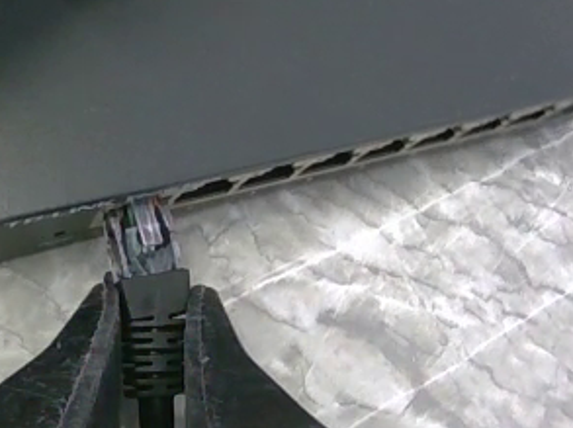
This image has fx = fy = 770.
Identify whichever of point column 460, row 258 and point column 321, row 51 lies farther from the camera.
Point column 460, row 258.
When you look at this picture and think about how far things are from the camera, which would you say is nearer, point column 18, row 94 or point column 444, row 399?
Point column 18, row 94.
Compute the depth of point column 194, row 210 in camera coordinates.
Around 0.165 metres.
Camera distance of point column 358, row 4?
Around 0.167 metres.
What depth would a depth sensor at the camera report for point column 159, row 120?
Around 0.140 metres.
